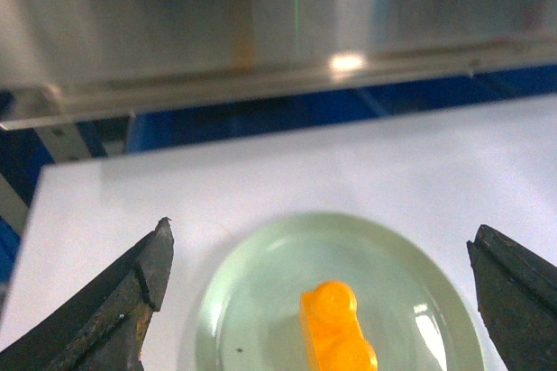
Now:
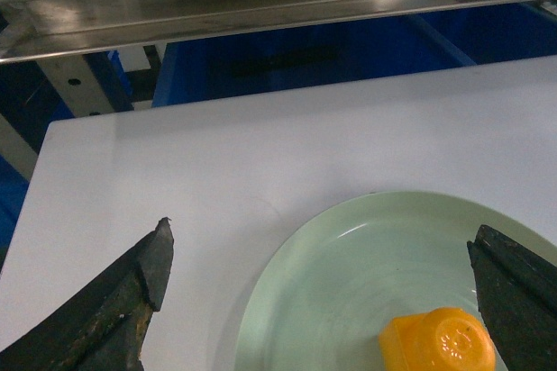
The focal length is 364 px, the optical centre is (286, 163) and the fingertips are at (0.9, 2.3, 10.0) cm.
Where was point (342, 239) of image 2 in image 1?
[276, 249]
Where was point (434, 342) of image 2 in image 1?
[322, 301]
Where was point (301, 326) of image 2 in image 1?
[244, 312]
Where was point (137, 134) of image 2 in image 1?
[119, 175]
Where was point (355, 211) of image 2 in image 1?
[286, 228]
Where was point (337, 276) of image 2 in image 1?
[271, 276]
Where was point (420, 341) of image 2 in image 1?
[315, 303]
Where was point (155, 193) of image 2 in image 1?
[134, 220]
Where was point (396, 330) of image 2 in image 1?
[304, 301]
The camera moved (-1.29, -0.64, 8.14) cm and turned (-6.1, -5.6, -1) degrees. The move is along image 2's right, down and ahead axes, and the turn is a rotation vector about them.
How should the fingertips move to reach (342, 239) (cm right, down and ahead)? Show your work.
In image 1: (276, 249)
Lens distortion: small
Corrected for the turn = (276, 249) rotated by (6.1, 5.6, 1) degrees = (310, 209)
Shift in x = 310 - 342 = -32 px
Pixels from centre = 310 - 286 = 24 px
Depth = (focal length · move right - pixels from centre · move ahead) / shift = (364 · (-1.29) - 24 · 8.14) / (-32) = (-469.56 - 195.36) / (-32) = -664.92 / (-32) = 20.8 cm
Right of the camera = (x - centre x) · depth / focal length = (342 - 286) · 20.8 / 364 = 3.2 cm
Down from the camera = (y - centre y) · depth / focal length = (239 - 163) · 20.8 / 364 = 4.3 cm
Offset = (right, down, depth) - fingertips = (3.2, 4.3, 20.8) - (0.9, 2.3, 10.0) = (2.3, 2.0, 10.8) cm
Would the fingertips close on that exact spot? no
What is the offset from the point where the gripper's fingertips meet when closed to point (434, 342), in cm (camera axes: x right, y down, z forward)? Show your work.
In image 1: (322, 301)
Lens distortion: small
Corrected for the turn = (322, 301) rotated by (6.1, 5.6, 1) degrees = (355, 261)
Shift in y = 261 - 342 = -81 px
Pixels from centre = 261 - 163 = 98 px
Depth = (focal length · move down - pixels from centre · move ahead) / shift = (364 · (-0.64) - 98 · 8.14) / (-81) = (-232.96 - 797.72) / (-81) = -1030.68 / (-81) = 12.7 cm
Right of the camera = (x - centre x) · depth / focal length = (434 - 286) · 12.7 / 364 = 5.2 cm
Down from the camera = (y - centre y) · depth / focal length = (342 - 163) · 12.7 / 364 = 6.2 cm
Offset = (right, down, depth) - fingertips = (5.2, 6.2, 12.7) - (0.9, 2.3, 10.0) = (4.3, 3.9, 2.7) cm
Would the fingertips close on that exact spot? no
